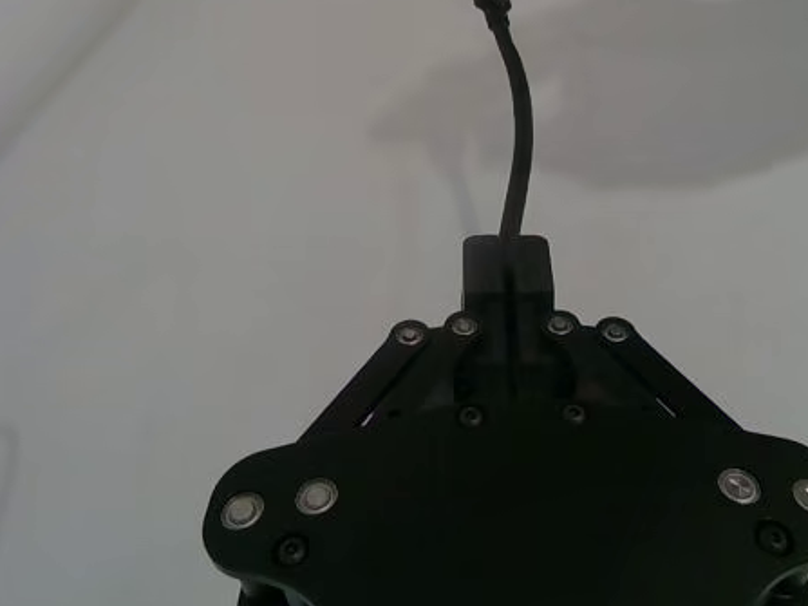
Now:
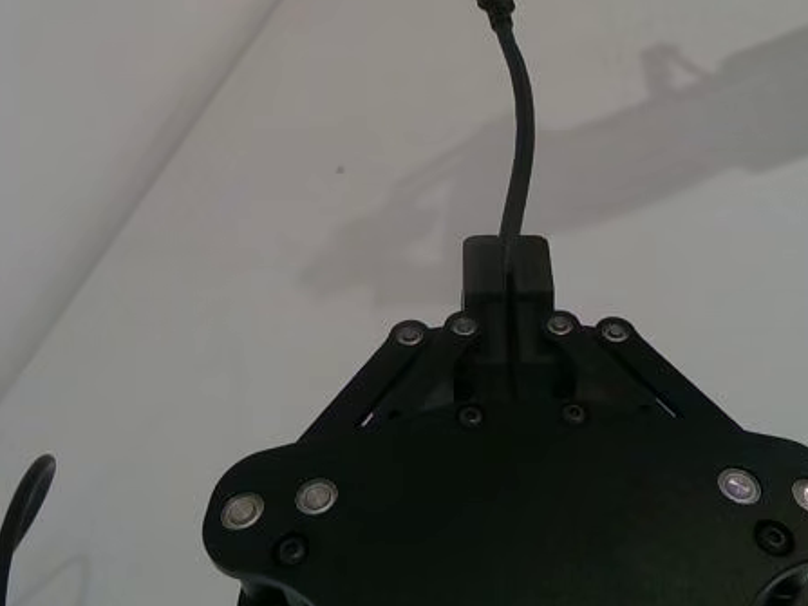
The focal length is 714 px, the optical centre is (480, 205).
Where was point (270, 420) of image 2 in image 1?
[235, 307]
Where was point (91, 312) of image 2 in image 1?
[48, 163]
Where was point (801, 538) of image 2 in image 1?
on the gripper
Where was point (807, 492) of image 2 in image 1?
on the gripper
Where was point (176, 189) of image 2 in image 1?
[155, 42]
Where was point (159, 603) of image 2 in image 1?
[96, 484]
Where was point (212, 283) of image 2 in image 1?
[185, 149]
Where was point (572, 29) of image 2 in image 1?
out of view
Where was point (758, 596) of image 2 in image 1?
on the gripper
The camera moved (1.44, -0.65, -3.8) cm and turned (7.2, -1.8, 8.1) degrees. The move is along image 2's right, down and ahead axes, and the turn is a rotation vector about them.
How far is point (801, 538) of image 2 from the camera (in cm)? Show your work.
Match in image 1: it moves with the camera, so can't triangulate
Estimated depth: about 9.8 cm
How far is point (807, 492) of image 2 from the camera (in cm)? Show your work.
Match in image 1: it moves with the camera, so can't triangulate
Estimated depth: about 10.5 cm
